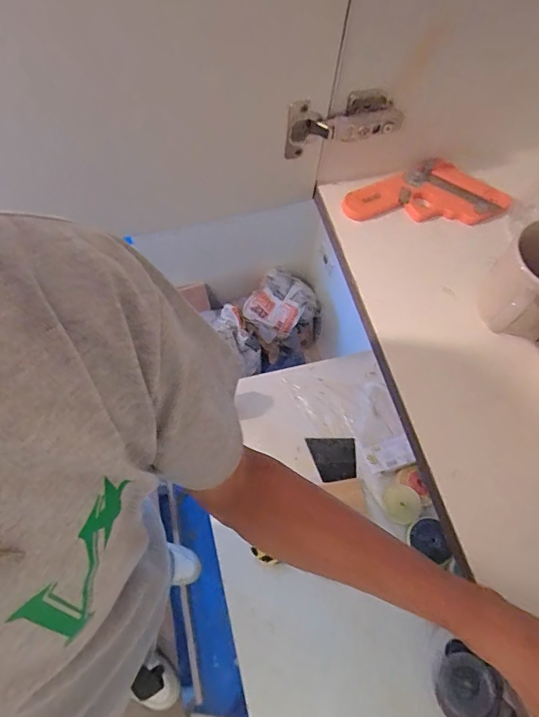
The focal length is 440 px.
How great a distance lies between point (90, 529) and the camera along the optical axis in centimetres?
22.4

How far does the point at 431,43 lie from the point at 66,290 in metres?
0.459

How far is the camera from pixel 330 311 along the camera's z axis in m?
1.866

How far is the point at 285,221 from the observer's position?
5.633ft

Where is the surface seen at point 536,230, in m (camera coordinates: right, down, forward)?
(0.245, -0.118, 0.405)

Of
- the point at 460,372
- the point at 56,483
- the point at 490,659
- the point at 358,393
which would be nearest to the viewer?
the point at 56,483

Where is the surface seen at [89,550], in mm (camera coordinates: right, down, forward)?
(-91, 97, 227)

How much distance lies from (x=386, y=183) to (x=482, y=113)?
0.834ft

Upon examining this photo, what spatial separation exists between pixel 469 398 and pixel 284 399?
670 millimetres

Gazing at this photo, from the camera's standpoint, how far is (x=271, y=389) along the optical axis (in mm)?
1068

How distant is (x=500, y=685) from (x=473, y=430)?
0.696 m

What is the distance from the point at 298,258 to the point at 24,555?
1711 millimetres

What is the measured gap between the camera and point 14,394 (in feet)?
0.574

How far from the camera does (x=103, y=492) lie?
0.229 meters

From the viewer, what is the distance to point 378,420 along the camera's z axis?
103.5 cm

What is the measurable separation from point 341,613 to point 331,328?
1237 mm

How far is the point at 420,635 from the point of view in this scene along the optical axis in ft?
2.803

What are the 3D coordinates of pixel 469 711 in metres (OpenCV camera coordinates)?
(0.357, 0.630, 0.804)

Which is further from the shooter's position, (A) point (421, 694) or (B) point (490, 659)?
(A) point (421, 694)

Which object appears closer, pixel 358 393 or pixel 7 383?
pixel 7 383

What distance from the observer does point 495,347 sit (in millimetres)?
415

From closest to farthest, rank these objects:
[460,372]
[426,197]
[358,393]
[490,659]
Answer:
1. [490,659]
2. [460,372]
3. [426,197]
4. [358,393]

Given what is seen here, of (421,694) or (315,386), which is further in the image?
(315,386)
